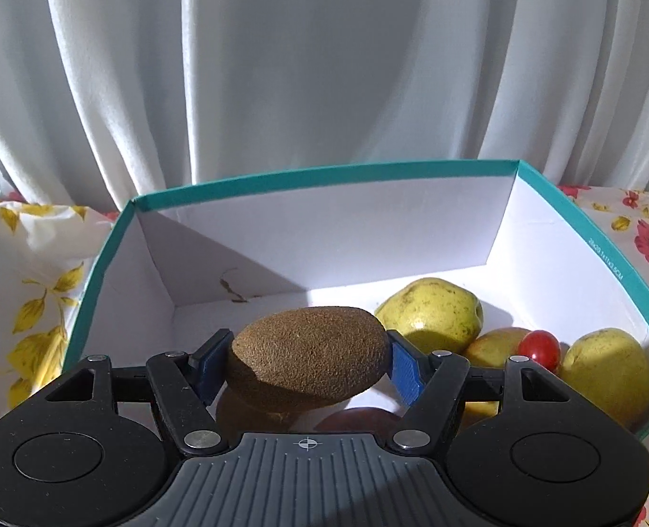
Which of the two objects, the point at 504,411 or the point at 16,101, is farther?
the point at 16,101

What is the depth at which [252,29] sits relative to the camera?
25.3 cm

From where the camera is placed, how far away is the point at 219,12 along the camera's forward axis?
0.227 m

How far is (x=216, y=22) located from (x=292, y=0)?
6.9cm

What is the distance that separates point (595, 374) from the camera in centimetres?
12.5

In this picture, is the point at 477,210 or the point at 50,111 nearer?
the point at 477,210

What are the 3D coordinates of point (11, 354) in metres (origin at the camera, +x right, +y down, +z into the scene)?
(-0.270, 0.084, 0.210)

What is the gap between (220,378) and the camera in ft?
0.389

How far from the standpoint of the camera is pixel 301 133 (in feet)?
1.141

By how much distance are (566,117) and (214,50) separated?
42.1 centimetres

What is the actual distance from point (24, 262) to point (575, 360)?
1.386 ft

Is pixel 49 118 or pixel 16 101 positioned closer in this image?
pixel 16 101

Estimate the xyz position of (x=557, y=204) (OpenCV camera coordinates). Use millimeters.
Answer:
(162, -39, 205)

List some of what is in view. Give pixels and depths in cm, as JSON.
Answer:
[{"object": "box", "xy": [609, 260], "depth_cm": 16.3}, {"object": "curtain", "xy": [306, 56], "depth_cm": 29.0}, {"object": "pears", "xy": [429, 312], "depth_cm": 20.2}, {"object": "kiwi", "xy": [308, 357], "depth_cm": 12.0}, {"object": "cherry tomato", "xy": [539, 350], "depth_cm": 15.5}]

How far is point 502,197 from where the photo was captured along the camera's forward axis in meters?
0.253

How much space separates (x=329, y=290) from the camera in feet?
0.940

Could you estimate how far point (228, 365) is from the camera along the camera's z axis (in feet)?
0.403

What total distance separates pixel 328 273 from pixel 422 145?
0.212m
